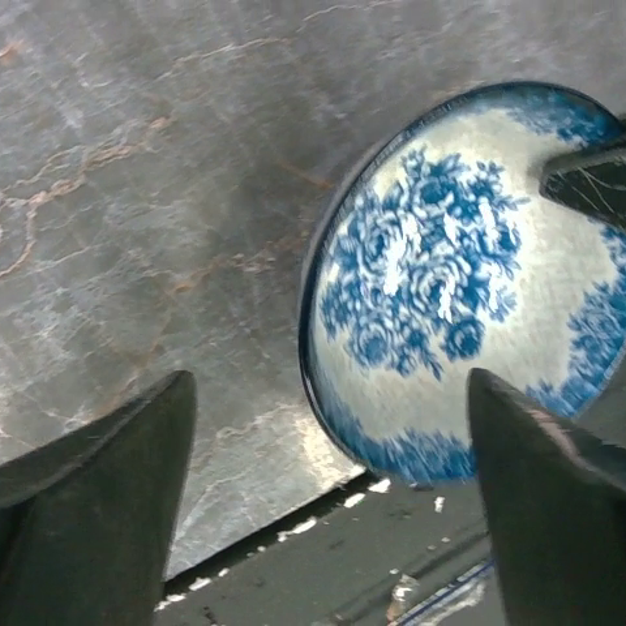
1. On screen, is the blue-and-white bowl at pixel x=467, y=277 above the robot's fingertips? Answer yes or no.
Yes.
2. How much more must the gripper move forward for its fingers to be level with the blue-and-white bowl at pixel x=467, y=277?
57 mm.
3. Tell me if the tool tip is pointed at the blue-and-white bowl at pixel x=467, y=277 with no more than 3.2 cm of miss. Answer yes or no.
No.
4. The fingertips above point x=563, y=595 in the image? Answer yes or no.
Yes.
